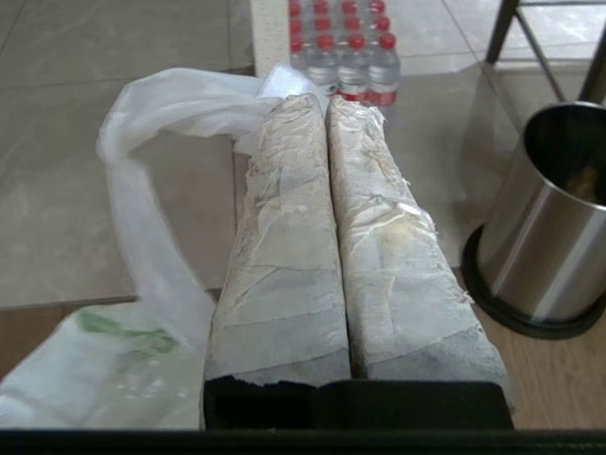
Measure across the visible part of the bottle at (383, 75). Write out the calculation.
Real size ≈ 15.0 cm
Endpoints: (383, 106), (385, 33)
Apparent size = √((385 - 383)² + (106 - 33)²) = 73 px
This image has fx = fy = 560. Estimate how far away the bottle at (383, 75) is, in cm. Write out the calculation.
Depth = focal length · real size / apparent size = 560 · 15.0 / 73 = 115.1 cm
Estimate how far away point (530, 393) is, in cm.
81.2
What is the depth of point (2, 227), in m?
1.06
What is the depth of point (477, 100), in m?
1.27
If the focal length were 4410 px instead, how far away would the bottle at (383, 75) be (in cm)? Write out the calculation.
Depth = focal length · real size / apparent size = 4410 · 15.0 / 73 = 906.2 cm
